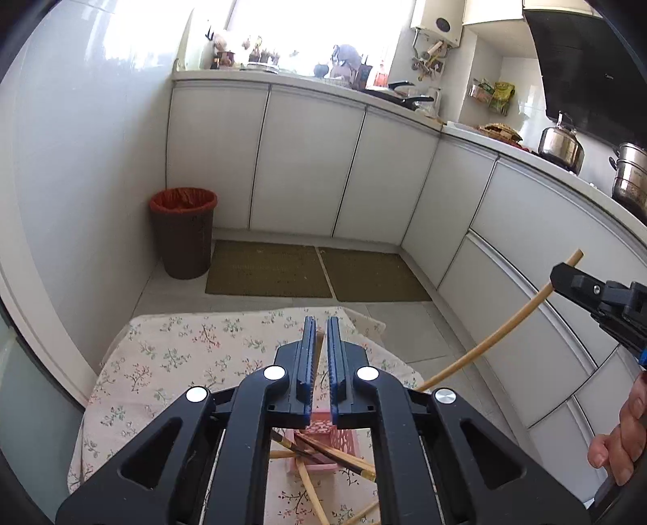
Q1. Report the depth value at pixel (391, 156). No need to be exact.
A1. About 102 cm

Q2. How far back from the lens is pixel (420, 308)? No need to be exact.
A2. About 104 cm

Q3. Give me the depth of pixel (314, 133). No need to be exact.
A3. About 90 cm

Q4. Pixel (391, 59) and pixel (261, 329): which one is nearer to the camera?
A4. Pixel (261, 329)

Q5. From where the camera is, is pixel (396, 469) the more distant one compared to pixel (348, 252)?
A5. Nope

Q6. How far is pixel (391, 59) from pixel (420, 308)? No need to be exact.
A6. About 152 cm

